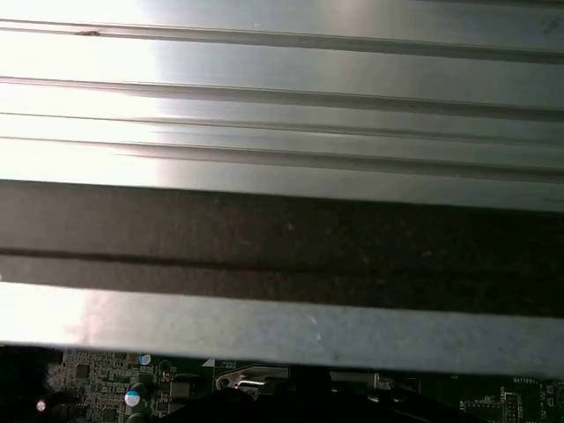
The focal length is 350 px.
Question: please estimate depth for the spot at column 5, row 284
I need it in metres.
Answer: approx. 0.04 m

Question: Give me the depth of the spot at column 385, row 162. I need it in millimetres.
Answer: approx. 220 mm

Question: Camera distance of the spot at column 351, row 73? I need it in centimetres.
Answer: approx. 22 cm

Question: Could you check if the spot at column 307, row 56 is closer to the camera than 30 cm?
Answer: yep

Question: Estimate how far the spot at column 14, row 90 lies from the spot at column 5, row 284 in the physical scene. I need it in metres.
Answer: approx. 0.25 m

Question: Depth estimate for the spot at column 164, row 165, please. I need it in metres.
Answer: approx. 0.22 m

